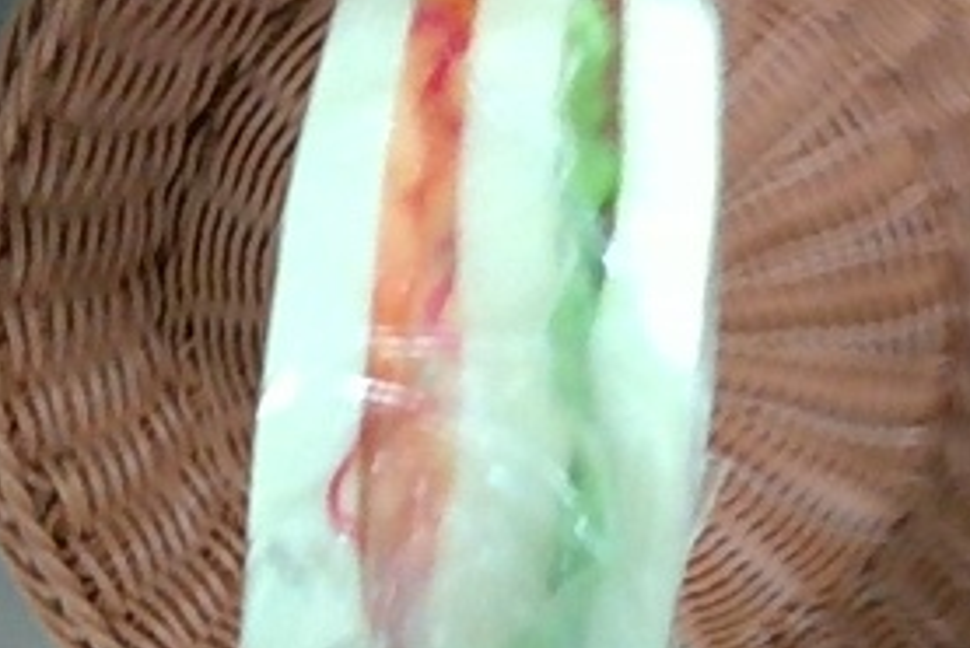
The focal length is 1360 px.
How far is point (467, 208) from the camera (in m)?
0.135
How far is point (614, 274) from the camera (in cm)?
13.5
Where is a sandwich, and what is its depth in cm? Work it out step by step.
Position in the image: (474, 523)
Edge pixels: (254, 475), (701, 505)
Apparent span = √((701 − 254)² + (505 − 475)²) = 448 px
Real span ≈ 4.2 cm
Depth = focal length × real span / apparent span = 1360 × 4.2 / 448 = 12.8 cm
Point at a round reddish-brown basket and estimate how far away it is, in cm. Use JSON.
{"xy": [940, 243], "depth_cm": 35.4}
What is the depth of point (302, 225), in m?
0.136
